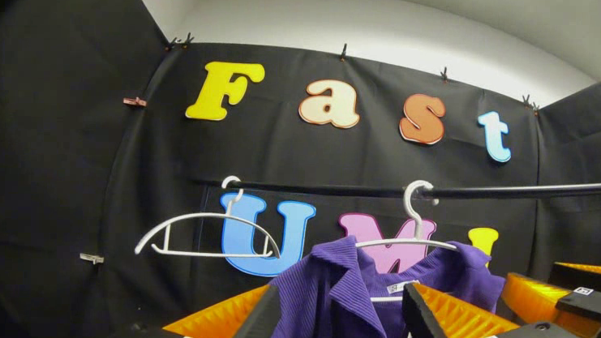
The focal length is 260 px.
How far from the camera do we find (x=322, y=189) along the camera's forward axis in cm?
42.3

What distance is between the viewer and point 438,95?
0.980 m

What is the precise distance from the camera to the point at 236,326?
0.100 m

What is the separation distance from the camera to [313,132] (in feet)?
3.093

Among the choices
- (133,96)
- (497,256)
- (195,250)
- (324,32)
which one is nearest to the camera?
(195,250)

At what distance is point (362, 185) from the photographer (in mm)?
882

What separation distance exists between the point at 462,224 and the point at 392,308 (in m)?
0.681

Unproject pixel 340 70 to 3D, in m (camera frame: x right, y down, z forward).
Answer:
(0.159, -0.479, 1.034)

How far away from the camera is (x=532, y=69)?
140.6 centimetres

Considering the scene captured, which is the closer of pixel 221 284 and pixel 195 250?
pixel 195 250

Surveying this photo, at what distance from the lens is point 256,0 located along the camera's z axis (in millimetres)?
1710

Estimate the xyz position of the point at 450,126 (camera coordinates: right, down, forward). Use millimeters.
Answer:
(610, -203, 924)

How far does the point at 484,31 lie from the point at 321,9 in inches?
56.77

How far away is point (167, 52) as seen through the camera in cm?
110.6

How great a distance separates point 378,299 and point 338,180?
607 millimetres

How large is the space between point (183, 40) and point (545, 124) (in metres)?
1.961

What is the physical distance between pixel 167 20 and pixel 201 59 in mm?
959

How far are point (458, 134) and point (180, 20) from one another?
7.074ft

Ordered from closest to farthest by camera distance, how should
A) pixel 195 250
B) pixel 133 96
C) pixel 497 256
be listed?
1. pixel 195 250
2. pixel 497 256
3. pixel 133 96

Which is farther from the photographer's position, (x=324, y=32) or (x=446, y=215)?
(x=324, y=32)

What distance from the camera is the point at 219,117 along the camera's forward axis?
0.971m

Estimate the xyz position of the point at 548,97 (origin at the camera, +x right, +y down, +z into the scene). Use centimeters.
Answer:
(200.7, -68.3, 132.2)

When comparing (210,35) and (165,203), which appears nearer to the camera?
(165,203)
